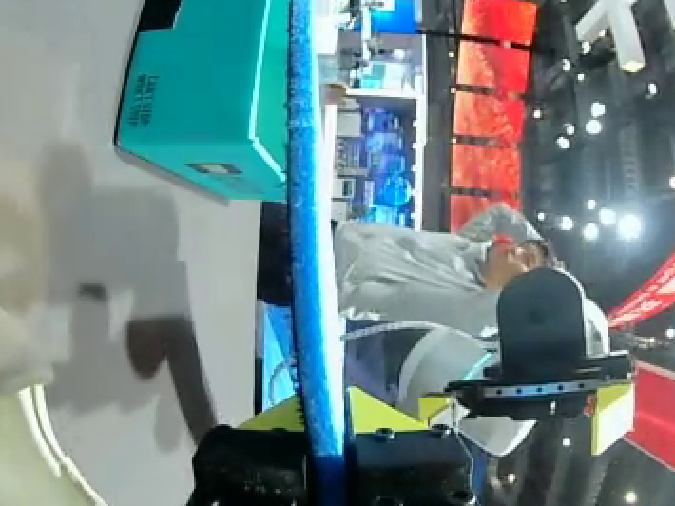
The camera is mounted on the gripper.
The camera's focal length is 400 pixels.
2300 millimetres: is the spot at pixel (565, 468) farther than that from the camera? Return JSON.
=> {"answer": true}
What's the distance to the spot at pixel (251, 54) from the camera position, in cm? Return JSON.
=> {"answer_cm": 32.2}
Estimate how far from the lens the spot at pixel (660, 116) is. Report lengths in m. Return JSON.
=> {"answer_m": 3.195}
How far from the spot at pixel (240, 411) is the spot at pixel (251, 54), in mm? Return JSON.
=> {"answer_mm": 716}
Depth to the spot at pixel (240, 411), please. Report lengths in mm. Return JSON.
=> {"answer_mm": 800}
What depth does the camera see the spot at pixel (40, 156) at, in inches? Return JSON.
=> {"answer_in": 9.2}
